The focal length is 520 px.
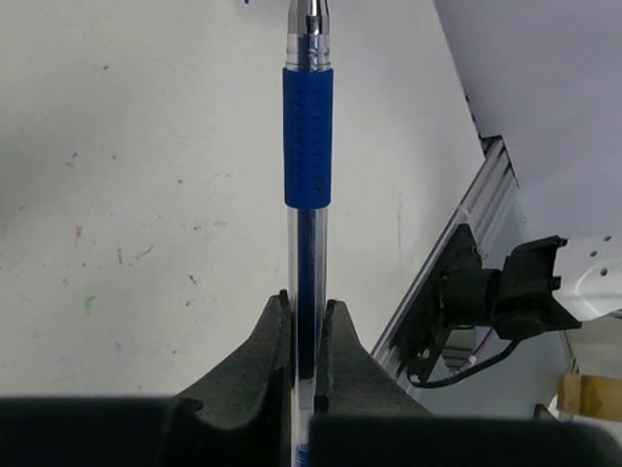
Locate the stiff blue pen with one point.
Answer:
[307, 139]

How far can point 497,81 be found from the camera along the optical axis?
0.704m

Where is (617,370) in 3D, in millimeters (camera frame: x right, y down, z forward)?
(608, 272, 990)

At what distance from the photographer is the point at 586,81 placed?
0.645 m

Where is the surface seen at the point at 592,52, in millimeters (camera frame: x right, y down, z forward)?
(343, -221, 621)

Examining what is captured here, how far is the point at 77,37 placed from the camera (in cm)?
29.5

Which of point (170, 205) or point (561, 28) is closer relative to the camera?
point (170, 205)

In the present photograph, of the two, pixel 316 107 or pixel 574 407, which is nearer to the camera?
pixel 316 107

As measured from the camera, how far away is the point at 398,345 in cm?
51.1

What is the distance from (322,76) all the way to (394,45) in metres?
0.479

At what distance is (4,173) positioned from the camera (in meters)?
0.263

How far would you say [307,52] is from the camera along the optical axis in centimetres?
10.3

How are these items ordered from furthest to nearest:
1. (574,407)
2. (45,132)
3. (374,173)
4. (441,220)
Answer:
(574,407) > (441,220) > (374,173) > (45,132)

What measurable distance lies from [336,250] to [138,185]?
0.627ft

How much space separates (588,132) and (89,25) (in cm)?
62.7

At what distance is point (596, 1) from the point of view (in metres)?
0.588

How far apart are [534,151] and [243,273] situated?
539 mm

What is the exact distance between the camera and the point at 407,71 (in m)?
0.564
